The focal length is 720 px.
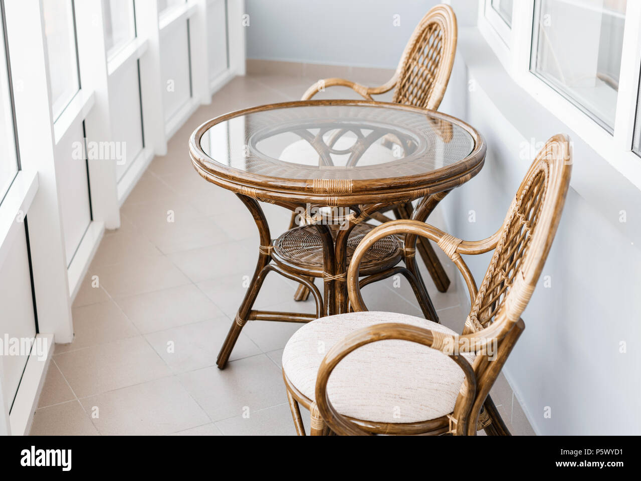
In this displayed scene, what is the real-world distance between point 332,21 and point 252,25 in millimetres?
737

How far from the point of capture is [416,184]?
1949 millimetres

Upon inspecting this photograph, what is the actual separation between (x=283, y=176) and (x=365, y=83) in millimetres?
4488

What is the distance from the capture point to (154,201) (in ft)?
12.7

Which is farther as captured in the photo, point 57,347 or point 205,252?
point 205,252

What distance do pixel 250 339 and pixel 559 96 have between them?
4.45ft

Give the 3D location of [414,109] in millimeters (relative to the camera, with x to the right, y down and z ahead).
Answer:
(344, -479, 2611)

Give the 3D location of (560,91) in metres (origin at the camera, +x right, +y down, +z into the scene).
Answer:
(0.77, -0.48, 2.29)

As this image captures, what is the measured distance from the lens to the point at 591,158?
6.04 ft

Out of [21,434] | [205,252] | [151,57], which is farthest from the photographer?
[151,57]

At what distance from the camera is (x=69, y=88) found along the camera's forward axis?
3.09 meters

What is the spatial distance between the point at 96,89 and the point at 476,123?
1709 mm

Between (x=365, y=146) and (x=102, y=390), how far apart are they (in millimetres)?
1168

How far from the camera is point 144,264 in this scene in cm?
318

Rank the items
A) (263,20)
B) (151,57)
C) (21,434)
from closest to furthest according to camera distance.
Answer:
(21,434) → (151,57) → (263,20)

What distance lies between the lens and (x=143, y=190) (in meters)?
4.01

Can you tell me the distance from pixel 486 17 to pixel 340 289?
1.84m

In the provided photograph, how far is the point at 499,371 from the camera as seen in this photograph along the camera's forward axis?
1.50 metres

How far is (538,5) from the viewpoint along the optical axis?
2.54 meters

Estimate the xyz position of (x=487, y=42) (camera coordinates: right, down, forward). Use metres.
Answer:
(0.75, -0.89, 3.23)

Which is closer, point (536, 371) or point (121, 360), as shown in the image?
point (536, 371)

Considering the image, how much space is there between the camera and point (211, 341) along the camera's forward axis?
2.61 metres
